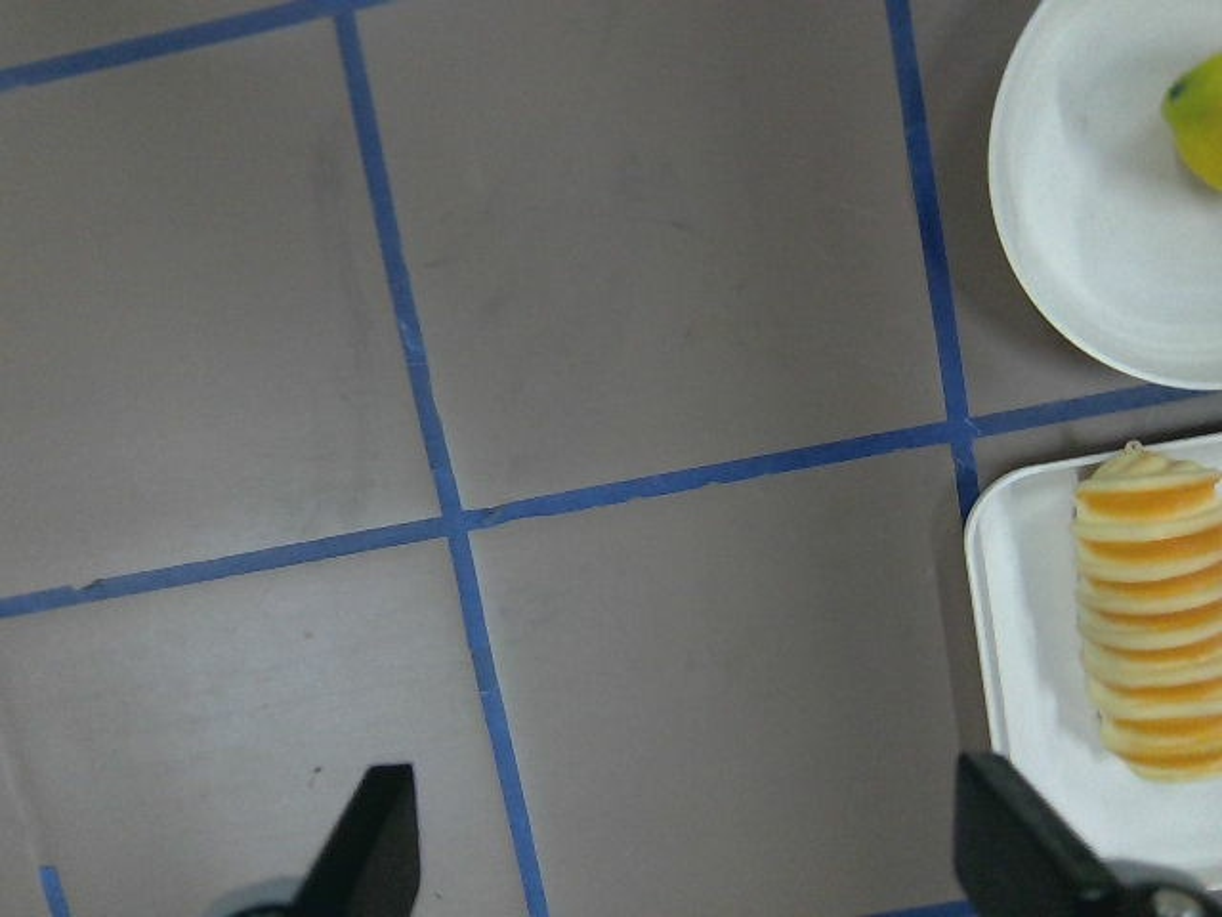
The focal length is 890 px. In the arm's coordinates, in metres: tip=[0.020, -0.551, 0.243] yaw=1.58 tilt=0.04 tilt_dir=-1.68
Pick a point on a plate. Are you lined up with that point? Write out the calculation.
Plate: at (1131, 816)
Going straight down, the gripper lands at: (661, 522)
Offset right in the picture ≈ 0.224 m
Offset up in the picture ≈ -0.149 m
Picture right, in the arm's axes = (cos(yaw), sin(yaw)) = (cos(1.58), sin(1.58)) = (-0.009, 1.000)
Picture up, in the arm's axes = (-sin(yaw), cos(yaw)) = (-1.000, -0.009)
Move = offset right * picture right + offset up * picture up = 0.224 * (-0.009, 1.000) + (-0.149) * (-1.000, -0.009) = (0.147, 0.225) m
New position = tip + move = (0.020, -0.551) + (0.147, 0.225) = (0.167, -0.326) m
Length of the move = sqrt(0.147^2 + 0.225^2) = 0.269 m
Lined up (within 0.02 m)? 0.269 >= 0.02, so no
